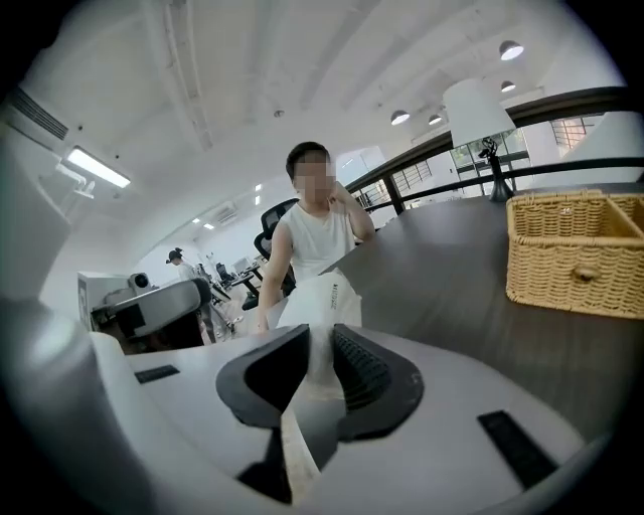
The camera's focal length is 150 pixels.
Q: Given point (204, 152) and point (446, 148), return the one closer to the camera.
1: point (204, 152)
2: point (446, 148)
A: 2: point (446, 148)
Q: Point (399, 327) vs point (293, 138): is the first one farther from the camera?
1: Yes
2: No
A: 2: No
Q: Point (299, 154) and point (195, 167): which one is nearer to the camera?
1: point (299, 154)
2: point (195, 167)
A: 1: point (299, 154)
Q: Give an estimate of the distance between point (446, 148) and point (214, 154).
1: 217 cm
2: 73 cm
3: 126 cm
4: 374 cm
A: 4: 374 cm
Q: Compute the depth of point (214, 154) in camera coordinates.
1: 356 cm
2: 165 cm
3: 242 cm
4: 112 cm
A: 3: 242 cm
